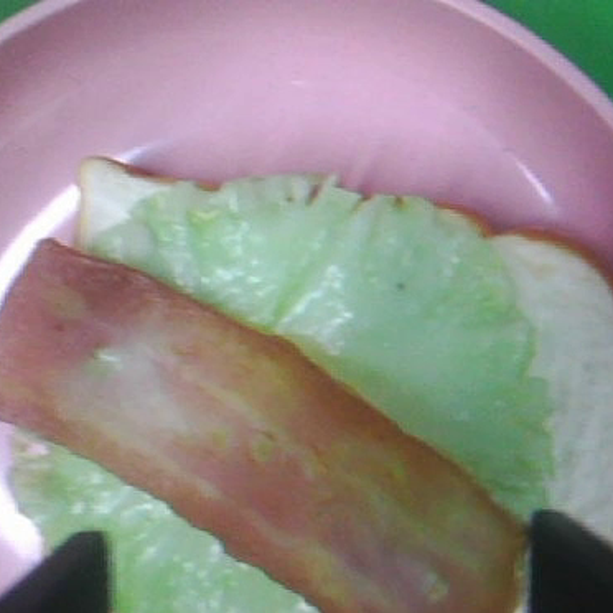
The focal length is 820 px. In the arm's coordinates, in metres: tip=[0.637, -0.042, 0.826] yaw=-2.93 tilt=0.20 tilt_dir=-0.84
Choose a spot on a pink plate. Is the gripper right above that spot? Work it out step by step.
Pink plate: at (427, 98)
Spot straight below the gripper: (324, 479)
Gap right in the picture ≈ 0.020 m
Gap up in the picture ≈ 0.079 m
Picture right, in the arm's axes = (cos(yaw), sin(yaw)) = (cos(-2.93), sin(-2.93)) = (-0.978, -0.210)
Picture up, in the arm's axes = (-sin(yaw), cos(yaw)) = (0.210, -0.978)
Move = gap right · picture right + gap up · picture up = 0.020 · (-0.978, -0.210) + 0.079 · (0.210, -0.978) = (-0.003, -0.081) m
Goal = tip + move = (0.637, -0.042) + (-0.003, -0.081) = (0.634, -0.123) m
Length of the move = √((-0.003)² + (-0.081)²) = 0.081 m
Lined up (within 0.02 m)? 0.081 ≥ 0.02, so no
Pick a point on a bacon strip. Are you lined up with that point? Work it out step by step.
Bacon strip: at (200, 407)
Spot straight below the gripper: (324, 479)
Gap right in the picture ≈ -0.027 m
Gap up in the picture ≈ 0.011 m
Picture right, in the arm's axes = (cos(yaw), sin(yaw)) = (cos(-2.93), sin(-2.93)) = (-0.978, -0.210)
Picture up, in the arm's axes = (-sin(yaw), cos(yaw)) = (0.210, -0.978)
Move = gap right · picture right + gap up · picture up = -0.027 · (-0.978, -0.210) + 0.011 · (0.210, -0.978) = (0.029, -0.005) m
Goal = tip + move = (0.637, -0.042) + (0.029, -0.005) = (0.666, -0.047) m
Length of the move = √(0.029² + (-0.005)²) = 0.029 m
Lined up (within 0.02 m)? 0.029 ≥ 0.02, so no
